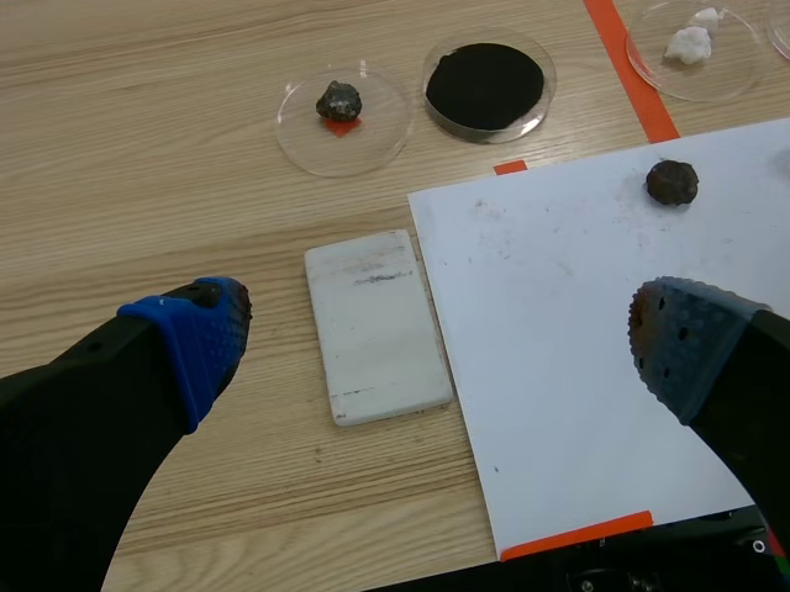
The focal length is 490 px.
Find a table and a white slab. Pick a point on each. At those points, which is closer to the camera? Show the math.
Table: at (149, 148), depth ≈ 32.4 cm
White slab: at (377, 323), depth ≈ 26.3 cm
Comparison: 26.3 < 32.4
Closer to the camera: white slab
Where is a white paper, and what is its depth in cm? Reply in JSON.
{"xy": [556, 321], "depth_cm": 26.8}
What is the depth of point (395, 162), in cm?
31.0
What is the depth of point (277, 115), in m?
0.33
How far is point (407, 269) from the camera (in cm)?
27.3
